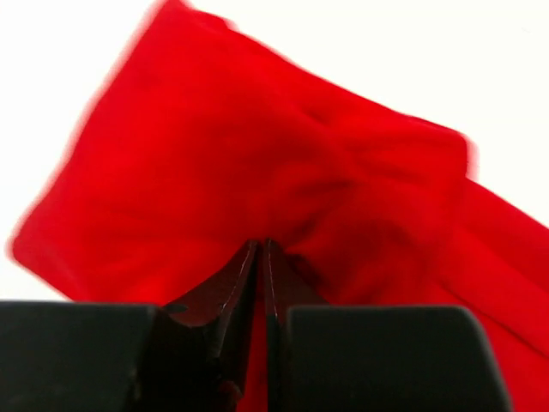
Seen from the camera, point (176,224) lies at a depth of 5.8 inches.
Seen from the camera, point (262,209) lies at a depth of 5.6 inches.
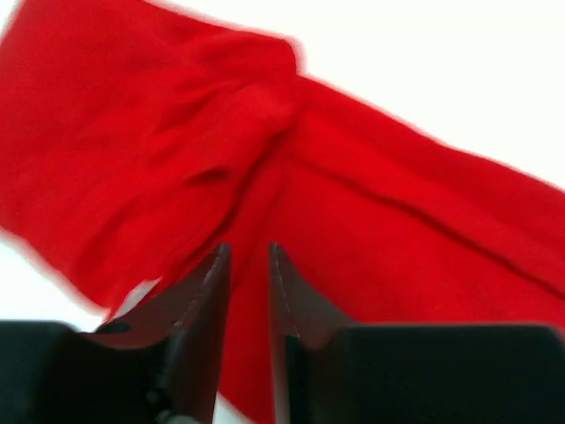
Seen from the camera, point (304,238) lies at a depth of 8.7 inches.
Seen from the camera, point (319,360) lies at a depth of 2.1 inches.
